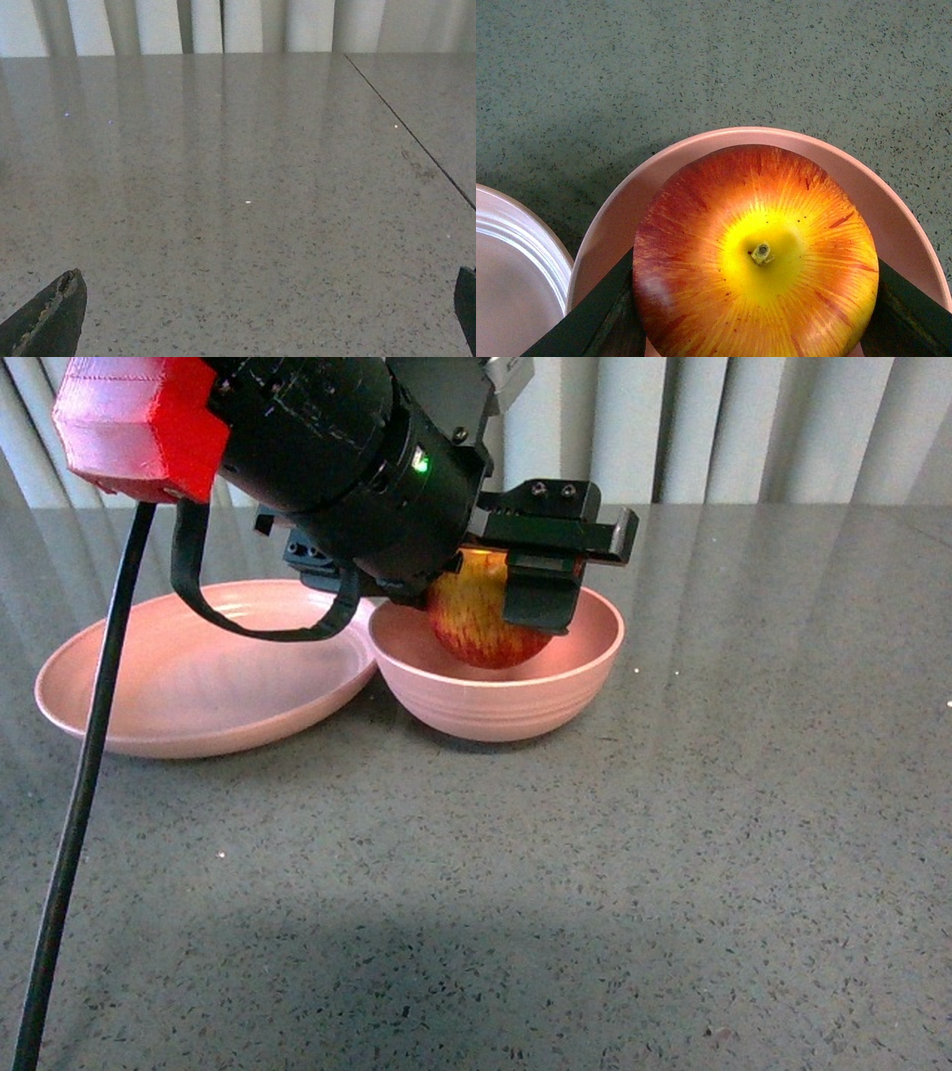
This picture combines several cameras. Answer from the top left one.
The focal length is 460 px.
Point <303, 213> is how far from the camera? Tell me briefly.

Point <303, 213> sits 33.5cm from the camera.

More than 20cm between the camera and point <231, 127>?

yes

Can you tell how far point <285, 38> is from the camera? Tell me briefly.

Point <285, 38> sits 71.2cm from the camera.

